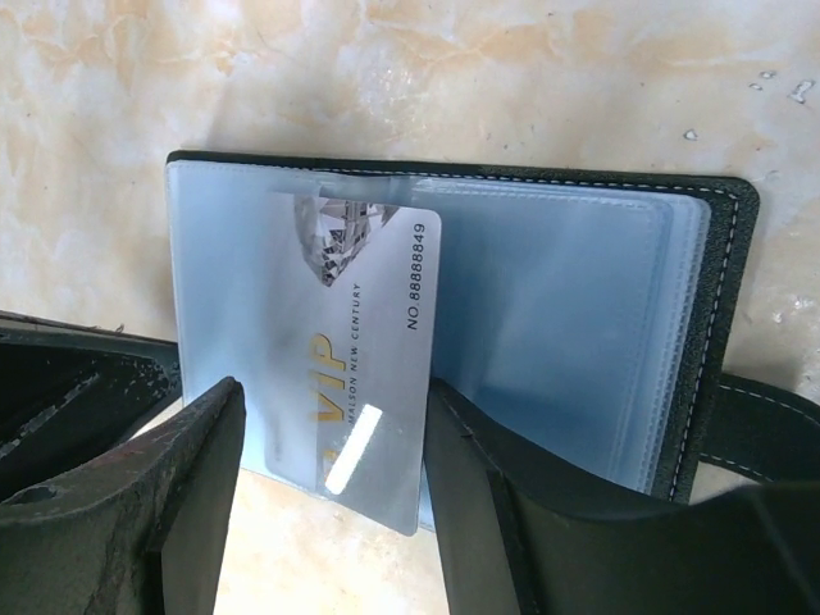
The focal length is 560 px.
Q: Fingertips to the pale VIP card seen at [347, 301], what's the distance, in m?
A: 0.024 meters
